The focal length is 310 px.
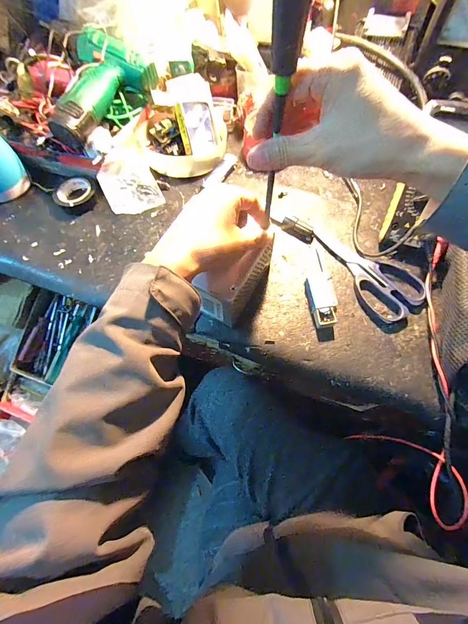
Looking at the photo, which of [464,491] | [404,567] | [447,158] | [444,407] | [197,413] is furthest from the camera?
[197,413]

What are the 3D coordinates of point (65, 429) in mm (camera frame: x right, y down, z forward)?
(-105, 73, 196)

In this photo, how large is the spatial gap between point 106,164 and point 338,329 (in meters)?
0.41

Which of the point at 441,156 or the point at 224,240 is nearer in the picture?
the point at 441,156

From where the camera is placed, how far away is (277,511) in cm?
46.9

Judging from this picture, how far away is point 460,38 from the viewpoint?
1.482ft

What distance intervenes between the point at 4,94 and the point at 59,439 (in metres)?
0.64

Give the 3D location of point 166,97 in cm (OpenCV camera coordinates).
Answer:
(-10.4, -32.9, 48.1)

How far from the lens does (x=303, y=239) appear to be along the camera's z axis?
44.1cm

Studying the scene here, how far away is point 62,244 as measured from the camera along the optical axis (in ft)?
1.50

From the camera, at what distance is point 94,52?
458mm

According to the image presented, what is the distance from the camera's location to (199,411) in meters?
0.52

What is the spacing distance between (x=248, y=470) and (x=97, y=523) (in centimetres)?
34.5

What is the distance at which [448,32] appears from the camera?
45.5 cm

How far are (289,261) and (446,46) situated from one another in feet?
1.34

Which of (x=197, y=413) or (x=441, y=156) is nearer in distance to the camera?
(x=441, y=156)

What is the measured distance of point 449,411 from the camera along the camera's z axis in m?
0.34

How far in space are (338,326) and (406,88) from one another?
1.320 feet

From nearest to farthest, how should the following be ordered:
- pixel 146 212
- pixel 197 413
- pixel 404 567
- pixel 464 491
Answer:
pixel 404 567 < pixel 464 491 < pixel 146 212 < pixel 197 413

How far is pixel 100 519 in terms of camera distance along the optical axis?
19.1cm

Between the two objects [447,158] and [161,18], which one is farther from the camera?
[161,18]

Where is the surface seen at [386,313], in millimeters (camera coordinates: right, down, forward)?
(190, 2, 391)
